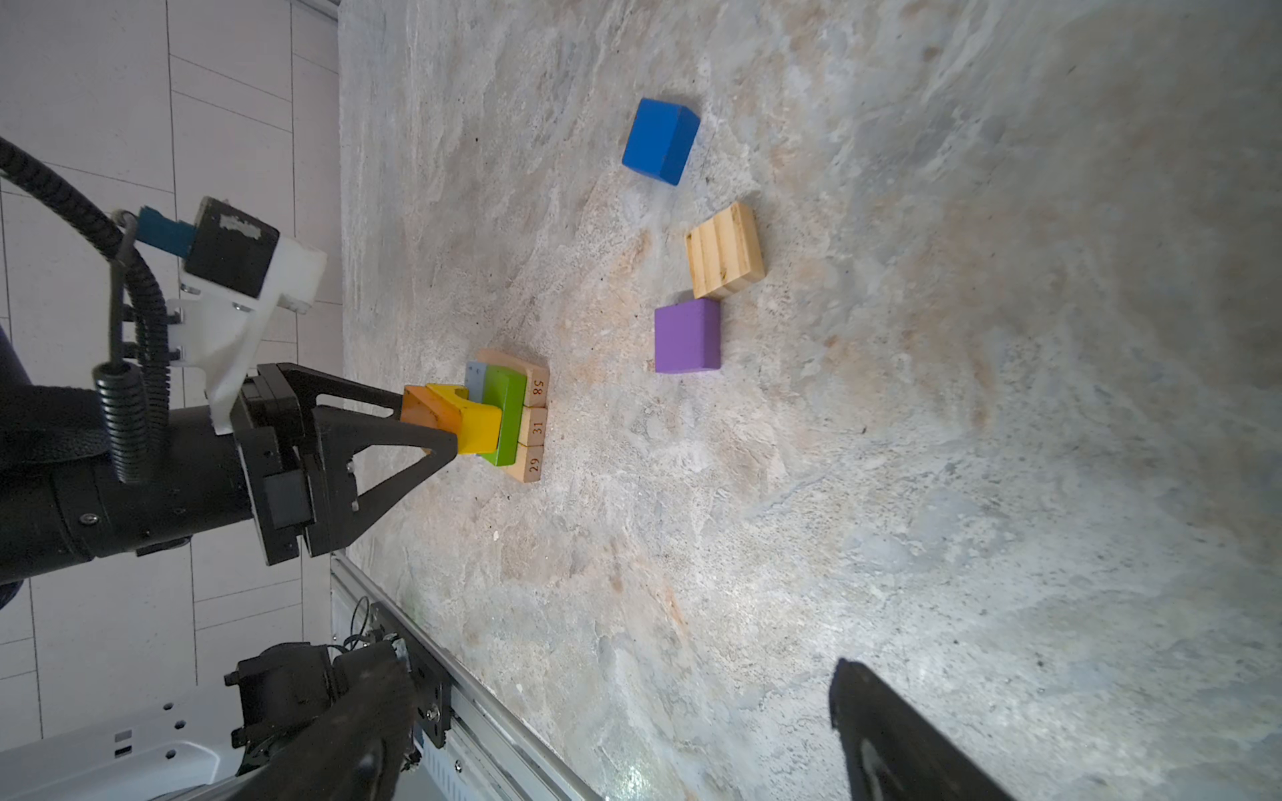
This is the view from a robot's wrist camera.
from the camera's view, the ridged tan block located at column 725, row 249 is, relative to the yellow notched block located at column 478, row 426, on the right.
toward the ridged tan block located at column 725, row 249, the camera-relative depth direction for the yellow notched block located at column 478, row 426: closer
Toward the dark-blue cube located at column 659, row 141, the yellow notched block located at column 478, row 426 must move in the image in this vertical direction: up.
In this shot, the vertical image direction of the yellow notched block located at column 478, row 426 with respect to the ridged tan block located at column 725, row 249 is down.
